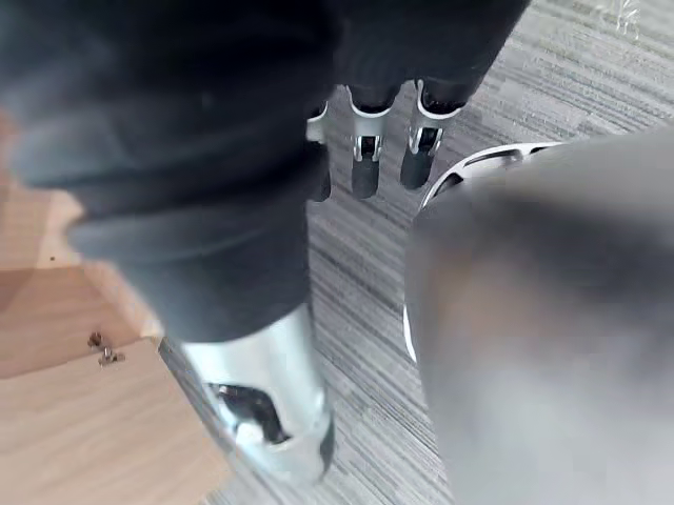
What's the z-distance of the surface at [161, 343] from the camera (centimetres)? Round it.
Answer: The depth is 97cm.
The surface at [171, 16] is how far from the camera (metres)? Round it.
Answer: About 0.03m.
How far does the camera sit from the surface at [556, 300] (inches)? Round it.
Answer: Somewhere near 4in.
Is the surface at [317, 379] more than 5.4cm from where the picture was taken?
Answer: Yep.
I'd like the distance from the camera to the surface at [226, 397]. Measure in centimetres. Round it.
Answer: Maybe 6cm.
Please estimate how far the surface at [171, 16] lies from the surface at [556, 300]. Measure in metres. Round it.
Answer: Around 0.11m, point to point.
